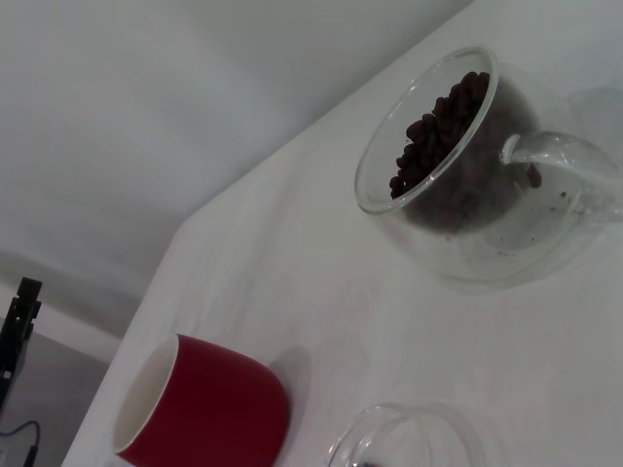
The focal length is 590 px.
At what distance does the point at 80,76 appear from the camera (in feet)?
2.369

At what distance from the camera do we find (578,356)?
0.756 feet

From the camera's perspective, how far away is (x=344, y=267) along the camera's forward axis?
427 millimetres

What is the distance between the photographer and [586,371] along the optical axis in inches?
8.83

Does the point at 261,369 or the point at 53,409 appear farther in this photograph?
the point at 53,409

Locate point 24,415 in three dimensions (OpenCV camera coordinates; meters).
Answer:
(-0.702, 0.434, 1.425)

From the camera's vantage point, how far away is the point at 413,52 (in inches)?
20.86

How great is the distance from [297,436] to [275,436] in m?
0.017

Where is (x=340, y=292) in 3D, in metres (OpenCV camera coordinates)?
(0.016, 0.040, 0.413)

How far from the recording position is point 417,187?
24.0 cm

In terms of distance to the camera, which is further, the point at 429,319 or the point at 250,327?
the point at 250,327

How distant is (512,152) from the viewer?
0.748 ft

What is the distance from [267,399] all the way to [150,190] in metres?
0.601

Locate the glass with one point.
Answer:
(467, 184)

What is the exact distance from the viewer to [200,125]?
744 mm

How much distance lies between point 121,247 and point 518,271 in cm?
96.3

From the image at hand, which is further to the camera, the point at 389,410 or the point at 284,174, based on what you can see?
the point at 284,174

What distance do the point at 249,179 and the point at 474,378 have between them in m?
0.544
